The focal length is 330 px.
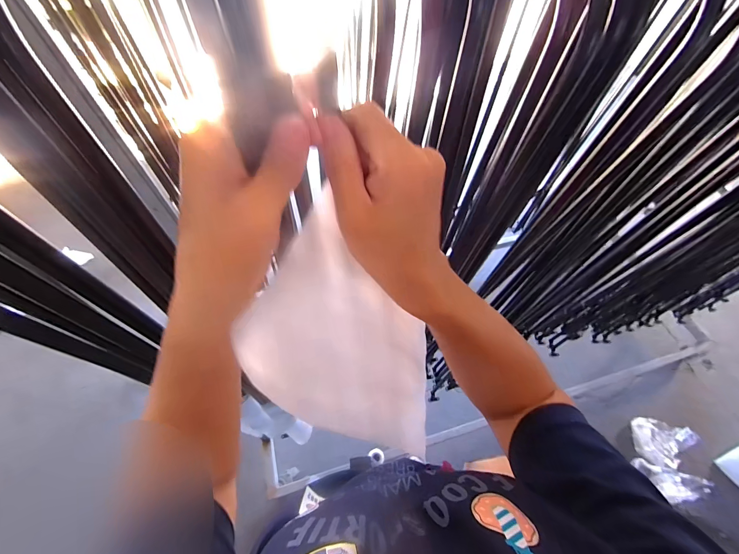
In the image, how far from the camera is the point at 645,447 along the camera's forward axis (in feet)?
4.382

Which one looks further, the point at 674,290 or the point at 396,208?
the point at 674,290

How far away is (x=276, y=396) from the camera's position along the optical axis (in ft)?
0.630

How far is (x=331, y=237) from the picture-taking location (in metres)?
0.184

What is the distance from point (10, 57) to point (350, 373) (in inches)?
8.71

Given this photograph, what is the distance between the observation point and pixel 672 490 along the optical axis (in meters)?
1.236

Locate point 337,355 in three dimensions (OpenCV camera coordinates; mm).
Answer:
(-20, 49, 203)

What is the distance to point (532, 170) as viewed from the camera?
263 millimetres

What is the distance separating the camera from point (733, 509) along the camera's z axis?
1216 millimetres

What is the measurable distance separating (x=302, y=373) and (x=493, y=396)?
183 millimetres

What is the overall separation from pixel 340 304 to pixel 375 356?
57 millimetres

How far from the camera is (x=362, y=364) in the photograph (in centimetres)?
22.2

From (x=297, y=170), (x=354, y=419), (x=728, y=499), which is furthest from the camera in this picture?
(x=728, y=499)

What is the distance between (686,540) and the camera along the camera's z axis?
7.15 inches

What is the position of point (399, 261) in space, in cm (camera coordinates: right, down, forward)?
(1.7, -0.8, 18.0)

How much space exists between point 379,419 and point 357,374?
56 mm

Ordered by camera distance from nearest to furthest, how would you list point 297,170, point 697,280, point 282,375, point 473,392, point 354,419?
point 297,170 → point 282,375 → point 354,419 → point 473,392 → point 697,280

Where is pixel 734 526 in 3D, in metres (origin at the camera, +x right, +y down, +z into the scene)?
(1.344, 0.919, 1.201)

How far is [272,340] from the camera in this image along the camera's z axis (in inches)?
7.01

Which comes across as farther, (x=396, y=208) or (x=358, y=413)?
(x=358, y=413)

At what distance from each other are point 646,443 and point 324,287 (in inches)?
69.86

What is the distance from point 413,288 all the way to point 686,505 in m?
1.755

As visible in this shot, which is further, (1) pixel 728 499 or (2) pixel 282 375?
(1) pixel 728 499
